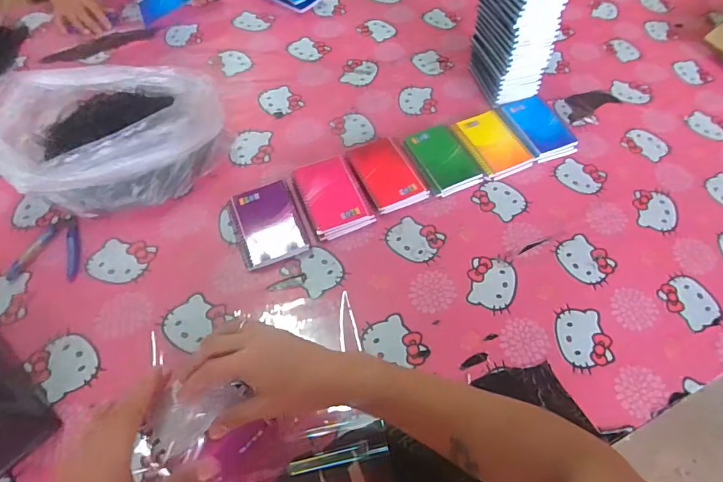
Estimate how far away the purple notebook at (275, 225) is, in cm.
68.9
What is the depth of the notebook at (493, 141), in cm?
80.7
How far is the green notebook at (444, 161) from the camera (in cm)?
78.3
